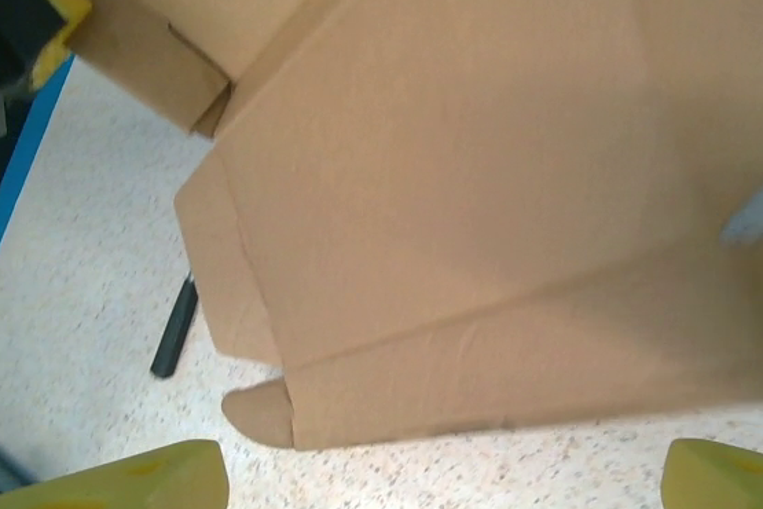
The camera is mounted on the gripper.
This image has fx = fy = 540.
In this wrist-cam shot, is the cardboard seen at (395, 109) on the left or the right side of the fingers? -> Left
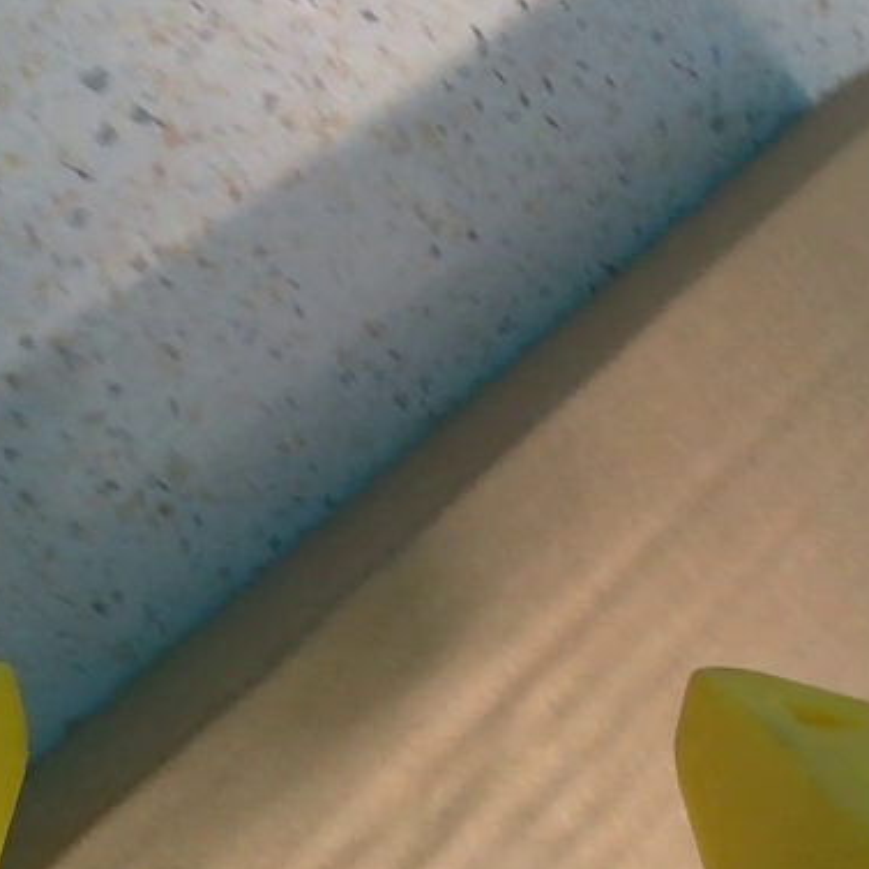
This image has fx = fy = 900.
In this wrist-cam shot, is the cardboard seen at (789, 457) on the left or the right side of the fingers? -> Right
